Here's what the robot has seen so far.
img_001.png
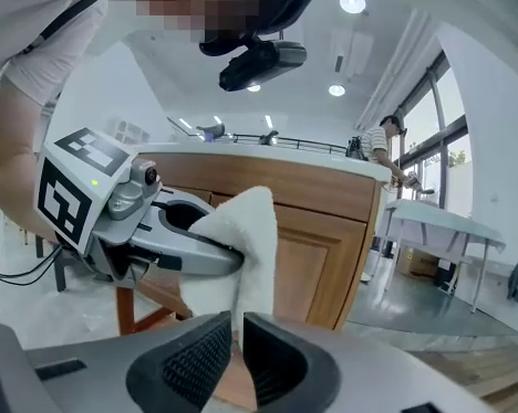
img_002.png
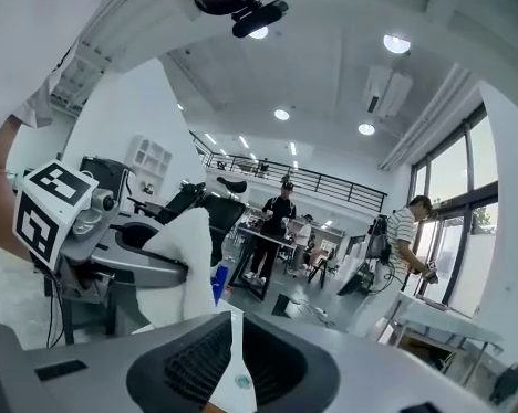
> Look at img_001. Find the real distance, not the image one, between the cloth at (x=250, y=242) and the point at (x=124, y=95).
16.2 feet
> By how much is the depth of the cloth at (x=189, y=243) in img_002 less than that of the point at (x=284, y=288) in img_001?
0.5 feet
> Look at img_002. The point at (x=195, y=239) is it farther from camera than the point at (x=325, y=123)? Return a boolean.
false
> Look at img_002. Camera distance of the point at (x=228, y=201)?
6.0 feet
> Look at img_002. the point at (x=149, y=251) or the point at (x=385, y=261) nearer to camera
the point at (x=149, y=251)
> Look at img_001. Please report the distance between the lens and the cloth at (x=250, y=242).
0.4 feet
